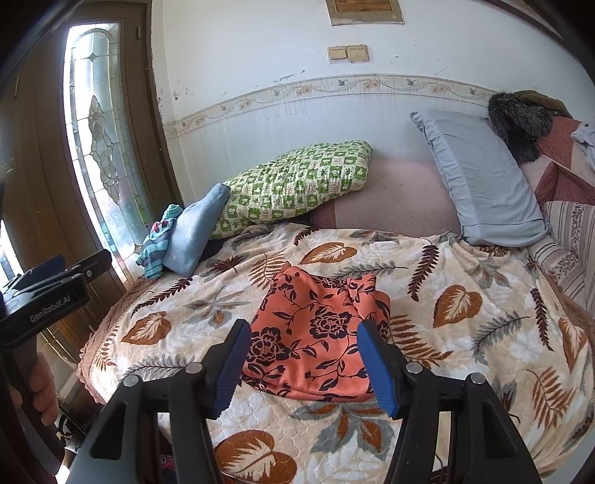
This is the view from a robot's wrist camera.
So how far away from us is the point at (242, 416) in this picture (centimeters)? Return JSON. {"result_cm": 29.9}
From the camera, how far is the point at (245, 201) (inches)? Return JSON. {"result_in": 28.6}
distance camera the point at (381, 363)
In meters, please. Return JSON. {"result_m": 0.087}
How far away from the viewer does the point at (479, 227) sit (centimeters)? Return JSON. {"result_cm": 50.4}
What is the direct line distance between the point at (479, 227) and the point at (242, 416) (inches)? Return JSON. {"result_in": 28.5}
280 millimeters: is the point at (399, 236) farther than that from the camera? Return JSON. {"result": true}
